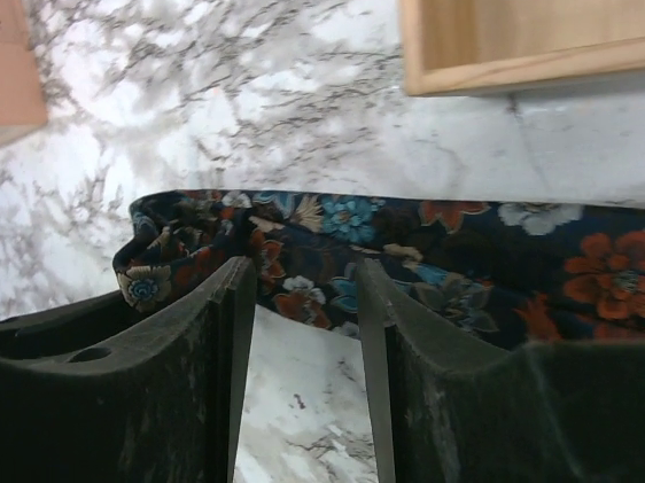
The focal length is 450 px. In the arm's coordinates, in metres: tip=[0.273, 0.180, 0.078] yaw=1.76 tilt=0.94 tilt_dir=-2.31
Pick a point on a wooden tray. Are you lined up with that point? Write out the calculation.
Wooden tray: pixel (506, 9)
Spot straight below the gripper: (393, 237)
Error right in the picture ≈ 0.044 m
Error up in the picture ≈ 0.084 m
Picture right, in the arm's axes = (cos(yaw), sin(yaw)) = (cos(1.76), sin(1.76)) = (-0.188, 0.982)
Picture up, in the arm's axes = (-sin(yaw), cos(yaw)) = (-0.982, -0.188)
Move = error right × picture right + error up × picture up = 0.044 × (-0.188, 0.982) + 0.084 × (-0.982, -0.188) = (-0.091, 0.027) m
Target = tip + move = (0.273, 0.180) + (-0.091, 0.027) = (0.182, 0.207) m
Length of the move = √((-0.091)² + 0.027²) = 0.095 m
Lined up (within 0.02 m)? 0.095 ≥ 0.02, so no
